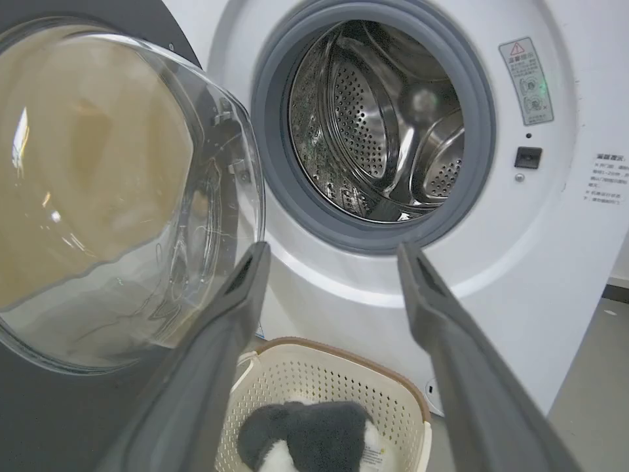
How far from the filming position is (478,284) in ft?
1.29

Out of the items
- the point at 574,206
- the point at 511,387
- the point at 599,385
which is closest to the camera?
the point at 511,387

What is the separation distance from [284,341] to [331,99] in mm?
580

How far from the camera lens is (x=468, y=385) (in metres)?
0.06

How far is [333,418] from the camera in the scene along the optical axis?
0.45 meters

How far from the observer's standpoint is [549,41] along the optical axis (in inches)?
10.37

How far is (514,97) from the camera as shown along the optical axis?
0.30 meters

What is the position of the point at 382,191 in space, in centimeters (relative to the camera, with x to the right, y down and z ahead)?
(18.0, -11.6, 83.1)

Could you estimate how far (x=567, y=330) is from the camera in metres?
0.36

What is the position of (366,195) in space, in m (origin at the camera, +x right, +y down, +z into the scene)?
(0.136, -0.106, 0.825)

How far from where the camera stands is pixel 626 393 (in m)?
0.56

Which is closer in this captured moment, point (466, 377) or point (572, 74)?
point (466, 377)

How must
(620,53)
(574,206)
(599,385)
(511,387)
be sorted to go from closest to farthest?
1. (511,387)
2. (620,53)
3. (574,206)
4. (599,385)

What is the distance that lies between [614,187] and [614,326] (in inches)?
25.48

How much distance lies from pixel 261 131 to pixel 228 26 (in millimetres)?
140

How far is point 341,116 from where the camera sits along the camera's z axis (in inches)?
31.49

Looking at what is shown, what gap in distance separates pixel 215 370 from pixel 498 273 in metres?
0.39

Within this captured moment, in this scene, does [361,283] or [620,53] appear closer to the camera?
[620,53]

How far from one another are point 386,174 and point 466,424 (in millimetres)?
784

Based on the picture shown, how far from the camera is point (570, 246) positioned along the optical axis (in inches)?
12.37

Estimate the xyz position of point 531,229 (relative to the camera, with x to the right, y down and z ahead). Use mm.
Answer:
(239, -7, 340)

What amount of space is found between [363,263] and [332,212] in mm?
111
